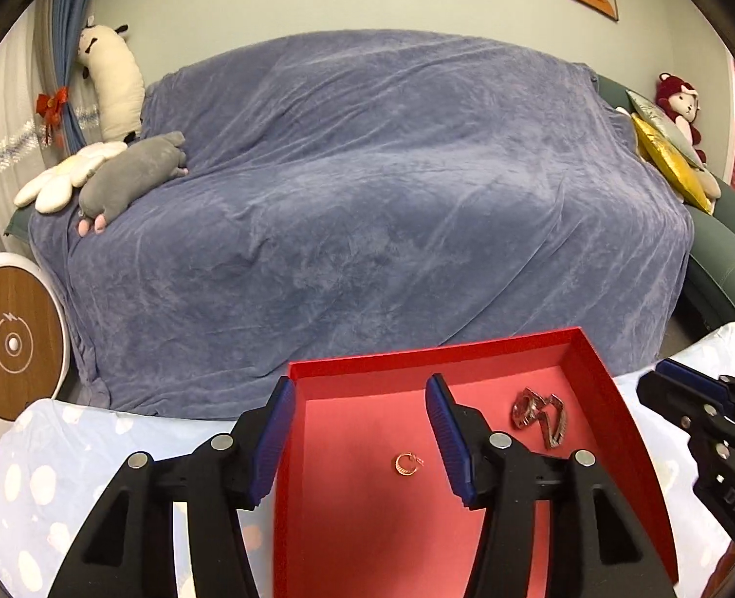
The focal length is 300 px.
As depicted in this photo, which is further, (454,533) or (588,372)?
(588,372)

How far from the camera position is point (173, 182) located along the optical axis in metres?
0.789

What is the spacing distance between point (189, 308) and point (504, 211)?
766 millimetres

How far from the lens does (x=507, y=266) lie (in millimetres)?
611

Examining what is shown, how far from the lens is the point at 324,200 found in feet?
1.929

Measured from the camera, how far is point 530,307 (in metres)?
0.645

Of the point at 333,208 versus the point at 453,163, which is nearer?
the point at 333,208

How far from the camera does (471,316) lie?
64.8 centimetres

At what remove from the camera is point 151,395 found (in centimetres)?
70.6

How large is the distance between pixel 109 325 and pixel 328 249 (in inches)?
28.58

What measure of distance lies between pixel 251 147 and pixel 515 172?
80.6cm

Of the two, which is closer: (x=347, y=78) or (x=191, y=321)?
(x=191, y=321)

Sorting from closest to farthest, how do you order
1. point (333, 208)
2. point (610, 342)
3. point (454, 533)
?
point (454, 533)
point (333, 208)
point (610, 342)

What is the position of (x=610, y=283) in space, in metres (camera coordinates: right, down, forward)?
(0.652, -0.047, 0.617)

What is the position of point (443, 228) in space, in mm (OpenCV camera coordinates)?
(154, -142, 585)

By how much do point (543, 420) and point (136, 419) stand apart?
0.369 meters

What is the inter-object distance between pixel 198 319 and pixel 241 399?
0.777 ft

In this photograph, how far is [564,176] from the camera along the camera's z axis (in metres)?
0.659

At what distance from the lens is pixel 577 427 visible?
189mm

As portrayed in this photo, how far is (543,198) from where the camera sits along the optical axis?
588mm

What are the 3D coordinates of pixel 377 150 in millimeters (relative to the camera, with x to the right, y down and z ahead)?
(29, -418, 781)

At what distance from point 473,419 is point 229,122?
1204 millimetres

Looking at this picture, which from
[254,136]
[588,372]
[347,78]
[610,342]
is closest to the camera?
[588,372]
